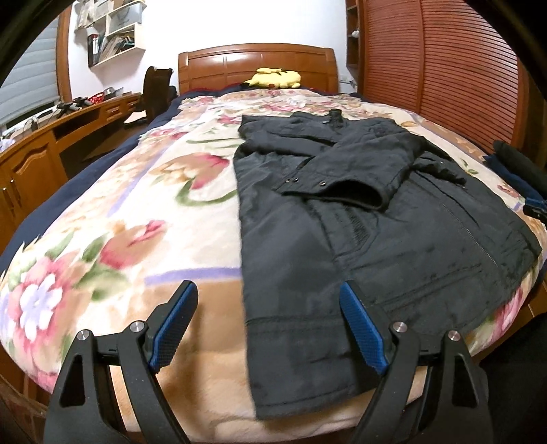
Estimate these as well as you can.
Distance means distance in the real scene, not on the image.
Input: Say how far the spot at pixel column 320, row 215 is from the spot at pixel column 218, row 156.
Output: Approximately 25.1 centimeters.
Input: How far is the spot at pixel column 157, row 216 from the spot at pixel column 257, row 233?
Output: Approximately 13.1 centimeters.
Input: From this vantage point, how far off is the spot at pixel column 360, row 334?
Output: Approximately 7.8 centimeters.
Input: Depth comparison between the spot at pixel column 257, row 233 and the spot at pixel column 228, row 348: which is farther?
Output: The spot at pixel column 257, row 233.
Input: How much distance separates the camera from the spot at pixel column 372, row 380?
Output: Approximately 7.8 centimeters.
